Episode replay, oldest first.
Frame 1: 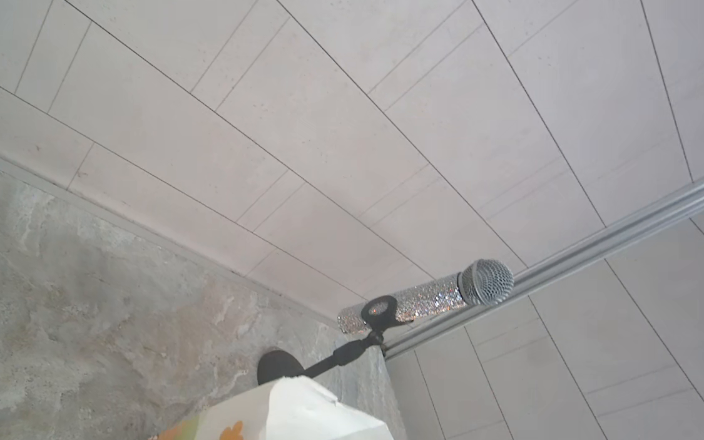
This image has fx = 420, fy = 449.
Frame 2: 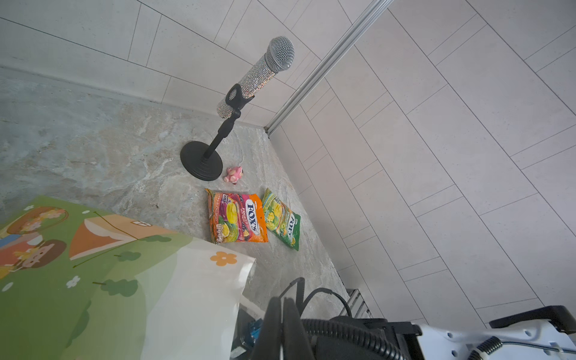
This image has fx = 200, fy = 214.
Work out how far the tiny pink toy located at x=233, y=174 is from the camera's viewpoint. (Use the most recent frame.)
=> 57.7 centimetres
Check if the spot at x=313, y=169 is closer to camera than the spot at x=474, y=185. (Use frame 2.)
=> No
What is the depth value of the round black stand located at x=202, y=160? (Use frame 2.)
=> 53.3 centimetres
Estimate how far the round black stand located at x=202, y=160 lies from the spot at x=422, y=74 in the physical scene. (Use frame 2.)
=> 67.8 centimetres
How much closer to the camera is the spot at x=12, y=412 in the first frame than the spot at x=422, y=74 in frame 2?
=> 29.4 centimetres
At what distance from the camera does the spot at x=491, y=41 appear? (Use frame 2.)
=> 50.6 centimetres
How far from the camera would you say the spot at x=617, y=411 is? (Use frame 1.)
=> 79.3 centimetres
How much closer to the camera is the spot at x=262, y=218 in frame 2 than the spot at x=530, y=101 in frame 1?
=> 8.9 centimetres
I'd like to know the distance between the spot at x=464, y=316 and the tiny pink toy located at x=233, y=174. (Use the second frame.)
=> 77.9 centimetres
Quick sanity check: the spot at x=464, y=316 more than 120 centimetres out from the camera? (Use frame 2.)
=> No
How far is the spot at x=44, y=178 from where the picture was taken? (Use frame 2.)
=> 31.7 centimetres
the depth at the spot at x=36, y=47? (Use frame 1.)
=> 40.5 centimetres
